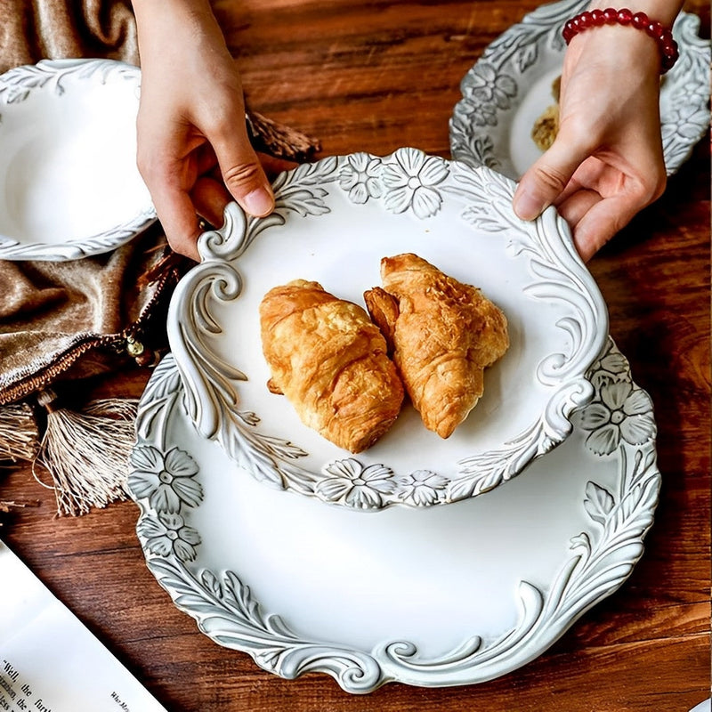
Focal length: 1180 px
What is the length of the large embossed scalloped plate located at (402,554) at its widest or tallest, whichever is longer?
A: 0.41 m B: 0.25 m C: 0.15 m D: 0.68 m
B
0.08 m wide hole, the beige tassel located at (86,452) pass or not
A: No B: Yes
B
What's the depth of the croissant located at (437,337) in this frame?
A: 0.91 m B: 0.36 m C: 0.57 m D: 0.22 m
C
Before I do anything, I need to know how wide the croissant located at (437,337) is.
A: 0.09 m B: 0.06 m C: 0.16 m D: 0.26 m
B
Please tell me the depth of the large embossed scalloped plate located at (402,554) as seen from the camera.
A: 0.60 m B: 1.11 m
A
